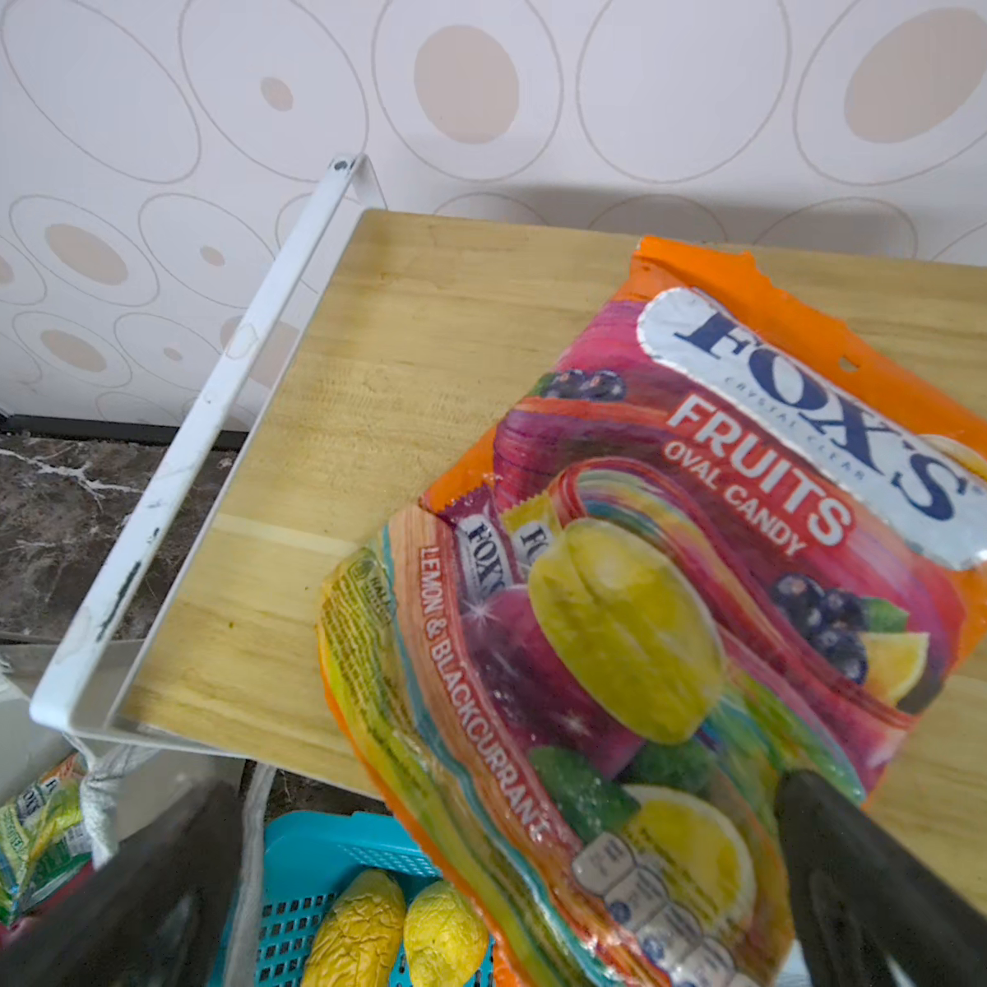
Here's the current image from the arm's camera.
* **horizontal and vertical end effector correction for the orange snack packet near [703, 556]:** 4.3 cm to the right / 2.2 cm up
